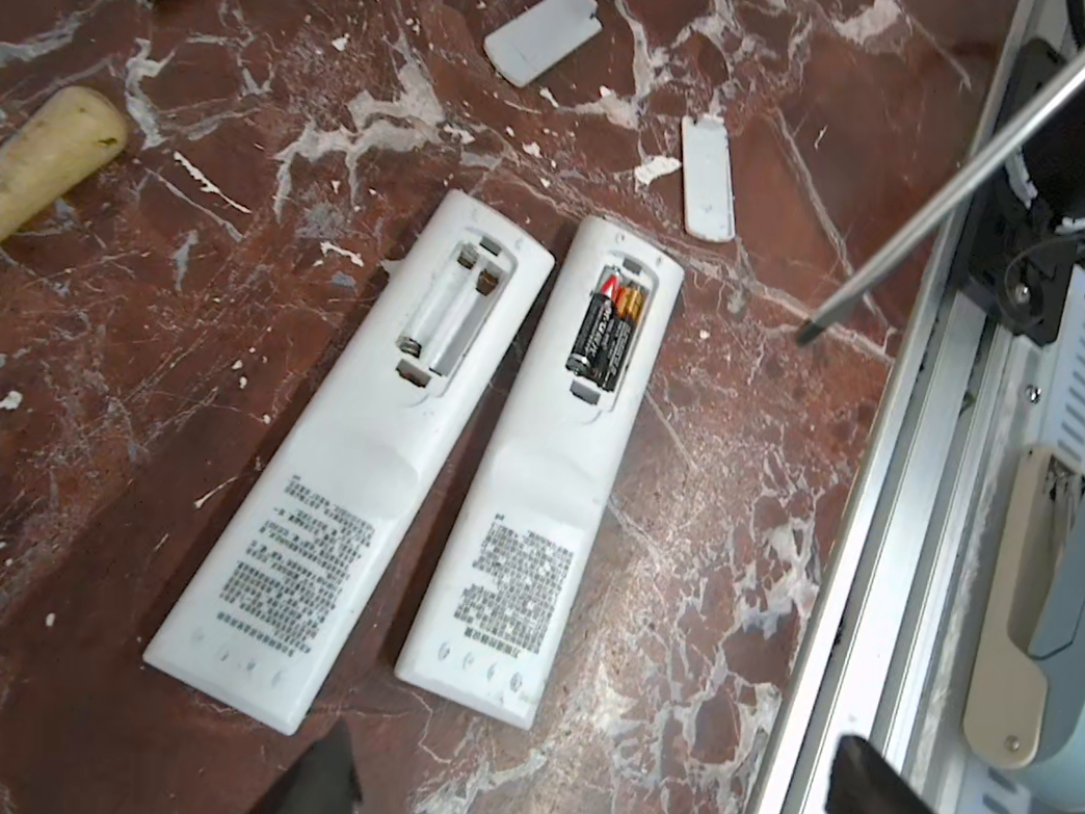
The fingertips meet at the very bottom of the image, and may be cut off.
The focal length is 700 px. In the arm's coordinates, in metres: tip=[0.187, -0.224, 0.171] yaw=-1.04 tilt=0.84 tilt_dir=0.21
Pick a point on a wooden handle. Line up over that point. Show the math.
Wooden handle: pixel (65, 142)
Spot straight below the gripper: (431, 694)
Gap right in the picture ≈ -0.127 m
Gap up in the picture ≈ 0.157 m
Picture right, in the arm's axes = (cos(yaw), sin(yaw)) = (cos(-1.04), sin(-1.04)) = (0.506, -0.862)
Picture up, in the arm's axes = (-sin(yaw), cos(yaw)) = (0.862, 0.506)
Move = gap right · picture right + gap up · picture up = -0.127 · (0.506, -0.862) + 0.157 · (0.862, 0.506) = (0.071, 0.189) m
New position = tip + move = (0.187, -0.224) + (0.071, 0.189) = (0.258, -0.035) m
Distance to move = √(0.071² + 0.189²) = 0.202 m
Lined up before the move (within 0.02 m)? 0.202 ≥ 0.02, so no
